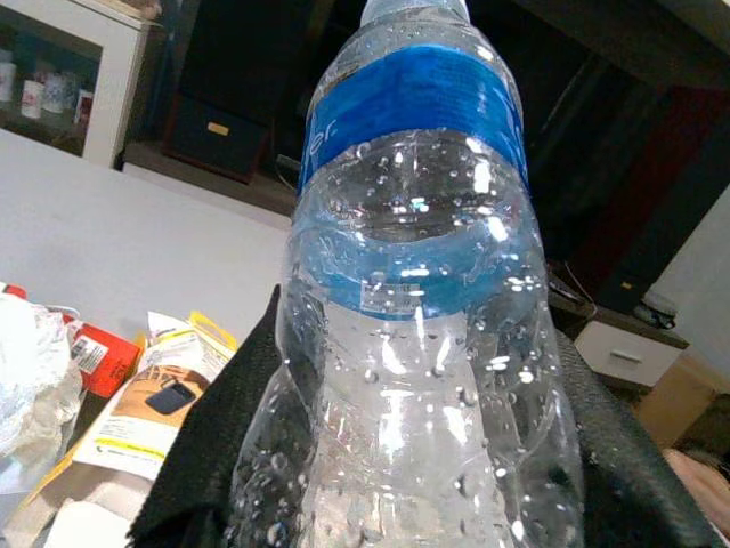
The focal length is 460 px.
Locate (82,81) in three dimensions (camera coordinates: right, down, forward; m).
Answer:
(-0.662, -0.433, 1.069)

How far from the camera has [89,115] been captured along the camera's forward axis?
1103mm

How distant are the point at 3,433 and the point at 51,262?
0.242 meters

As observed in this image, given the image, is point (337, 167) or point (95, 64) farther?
point (95, 64)

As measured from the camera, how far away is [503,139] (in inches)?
3.07

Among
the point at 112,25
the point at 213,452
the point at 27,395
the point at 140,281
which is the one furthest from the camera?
the point at 112,25

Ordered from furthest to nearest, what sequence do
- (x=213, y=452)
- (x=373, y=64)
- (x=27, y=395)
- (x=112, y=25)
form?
(x=112, y=25) → (x=27, y=395) → (x=373, y=64) → (x=213, y=452)

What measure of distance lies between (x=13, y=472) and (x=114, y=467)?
55 millimetres

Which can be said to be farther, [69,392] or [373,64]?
[69,392]

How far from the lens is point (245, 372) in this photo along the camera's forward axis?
0.229ft

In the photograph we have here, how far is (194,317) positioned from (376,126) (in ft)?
1.030

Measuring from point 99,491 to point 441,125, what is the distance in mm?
198

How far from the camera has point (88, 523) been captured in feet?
0.577

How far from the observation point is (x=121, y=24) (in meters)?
0.980

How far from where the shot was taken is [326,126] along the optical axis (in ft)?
0.278

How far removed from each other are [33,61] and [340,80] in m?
1.285

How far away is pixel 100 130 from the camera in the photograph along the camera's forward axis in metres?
1.062

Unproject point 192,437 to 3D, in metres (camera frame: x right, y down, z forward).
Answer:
(-0.024, 0.024, 0.064)

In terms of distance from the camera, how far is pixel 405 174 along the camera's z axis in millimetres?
72

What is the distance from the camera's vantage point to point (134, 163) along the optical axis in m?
1.124

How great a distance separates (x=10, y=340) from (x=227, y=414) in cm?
23.9

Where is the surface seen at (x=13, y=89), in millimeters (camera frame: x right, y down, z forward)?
(-815, -409, 1059)

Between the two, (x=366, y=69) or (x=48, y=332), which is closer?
(x=366, y=69)
